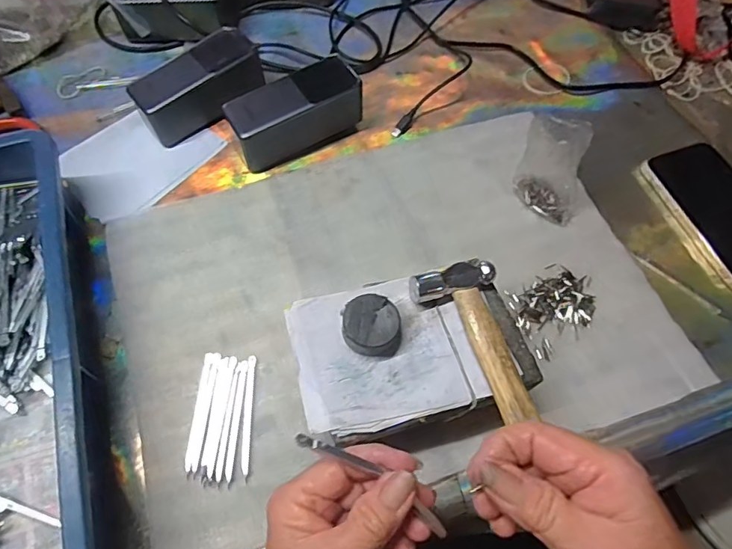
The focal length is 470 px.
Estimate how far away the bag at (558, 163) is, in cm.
42.1
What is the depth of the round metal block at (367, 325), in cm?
32.5
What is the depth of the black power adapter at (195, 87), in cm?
48.5
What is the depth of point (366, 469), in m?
0.236
